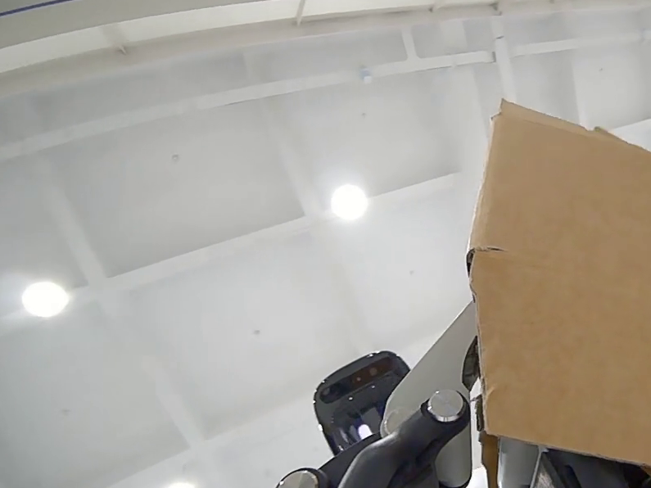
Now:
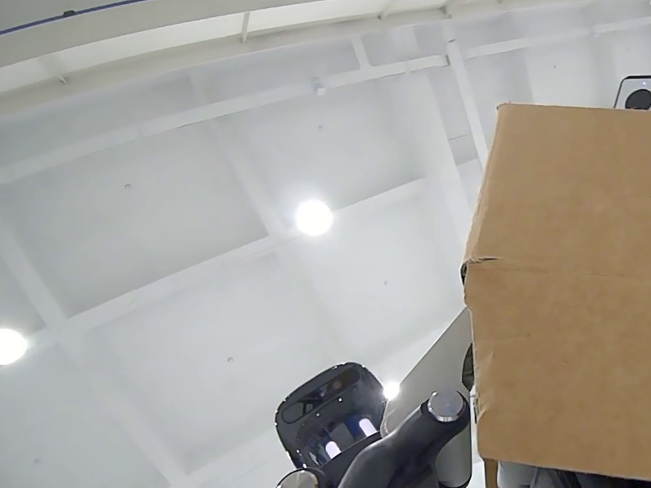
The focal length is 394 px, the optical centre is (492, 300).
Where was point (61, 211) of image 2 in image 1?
[111, 175]
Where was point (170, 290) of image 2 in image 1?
[208, 259]
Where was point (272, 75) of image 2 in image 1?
[322, 60]
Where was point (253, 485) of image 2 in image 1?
[268, 455]
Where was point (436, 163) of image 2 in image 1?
[473, 158]
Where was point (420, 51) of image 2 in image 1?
[467, 46]
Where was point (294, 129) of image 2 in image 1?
[338, 114]
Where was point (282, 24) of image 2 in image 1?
[336, 11]
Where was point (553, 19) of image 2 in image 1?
[602, 22]
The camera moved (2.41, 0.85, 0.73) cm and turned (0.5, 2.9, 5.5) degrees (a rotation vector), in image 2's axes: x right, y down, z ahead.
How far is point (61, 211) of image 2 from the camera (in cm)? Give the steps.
Match in image 1: (111, 175)
Lens distortion: too large to triangulate
Depth by eye ≈ 272.0 cm
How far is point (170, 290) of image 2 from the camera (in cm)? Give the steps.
Match in image 1: (208, 259)
Lens distortion: small
Without the rotation = (208, 259) rotated by (-0.5, -2.9, -5.5) degrees = (174, 290)
Disparity in x = 174 - 170 = 4 px, too small to triangulate
Depth by eye ≈ 308.1 cm
